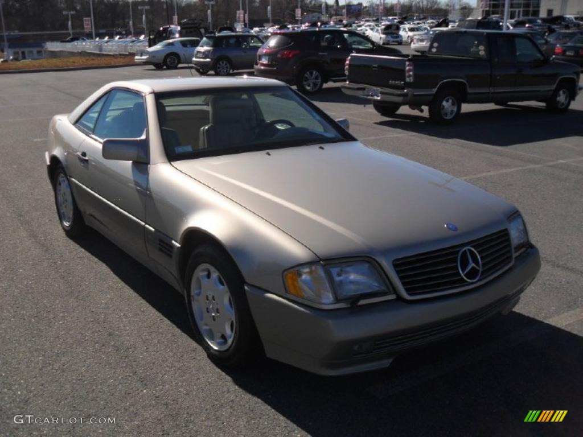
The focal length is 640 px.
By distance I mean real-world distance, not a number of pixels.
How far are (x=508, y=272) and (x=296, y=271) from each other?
4.16 feet

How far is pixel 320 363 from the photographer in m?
3.04

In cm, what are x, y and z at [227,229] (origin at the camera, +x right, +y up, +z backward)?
(-34, -6, -337)

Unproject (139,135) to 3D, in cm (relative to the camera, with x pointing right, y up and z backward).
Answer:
(-109, 59, -457)

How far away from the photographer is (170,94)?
4637 millimetres

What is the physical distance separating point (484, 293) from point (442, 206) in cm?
57

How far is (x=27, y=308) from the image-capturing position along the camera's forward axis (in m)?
4.39

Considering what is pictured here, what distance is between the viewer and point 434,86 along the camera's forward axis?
12.2 m

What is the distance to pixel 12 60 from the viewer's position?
201ft

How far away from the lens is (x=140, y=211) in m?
4.23

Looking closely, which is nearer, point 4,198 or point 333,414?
point 333,414

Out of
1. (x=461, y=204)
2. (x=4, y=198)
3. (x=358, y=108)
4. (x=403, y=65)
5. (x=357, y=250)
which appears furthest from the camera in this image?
(x=358, y=108)

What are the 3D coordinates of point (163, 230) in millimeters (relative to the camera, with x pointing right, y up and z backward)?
(-790, -76, -3957)

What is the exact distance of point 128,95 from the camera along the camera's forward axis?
4.93 meters

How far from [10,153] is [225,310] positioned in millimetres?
7850

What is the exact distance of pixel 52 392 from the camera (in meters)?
3.37

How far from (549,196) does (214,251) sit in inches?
204

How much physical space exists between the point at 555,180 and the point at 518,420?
18.8ft

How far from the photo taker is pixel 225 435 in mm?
3018

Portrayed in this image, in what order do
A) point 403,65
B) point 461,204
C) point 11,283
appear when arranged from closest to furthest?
point 461,204 → point 11,283 → point 403,65

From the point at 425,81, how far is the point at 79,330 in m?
9.41
